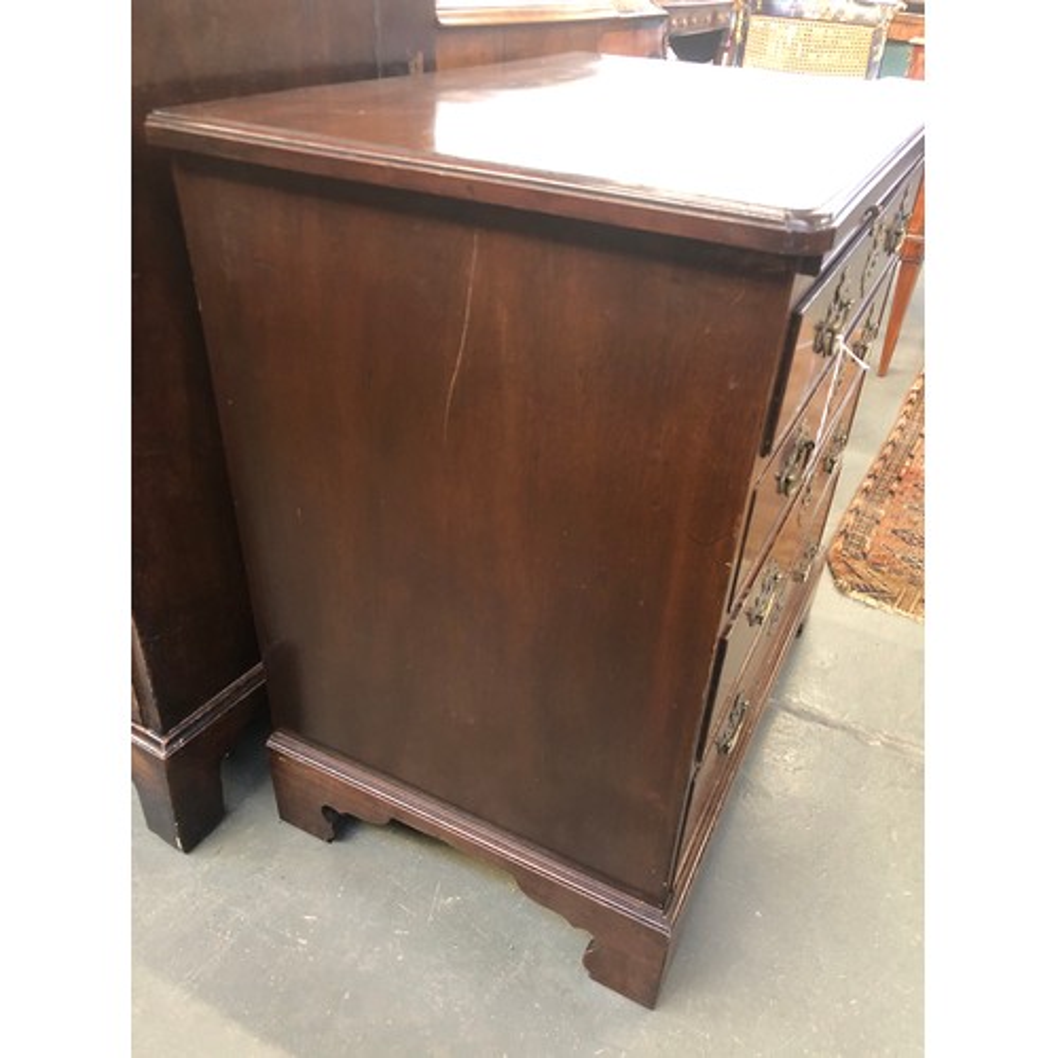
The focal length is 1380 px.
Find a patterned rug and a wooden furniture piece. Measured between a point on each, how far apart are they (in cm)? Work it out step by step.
Patterned rug: pixel (889, 521), depth ≈ 229.5 cm
Wooden furniture piece: pixel (536, 443), depth ≈ 116.3 cm
Difference in the image plane ≈ 59.6 cm
Depth difference = 229.5 - 116.3 = 113.2 cm
Straight-line distance = sqrt(difference in the image plane^2 + depth difference^2) = sqrt(59.6^2 + 113.2^2) = 127.9 cm
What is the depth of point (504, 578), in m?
1.250
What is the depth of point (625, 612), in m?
1.202
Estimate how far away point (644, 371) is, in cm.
109.1
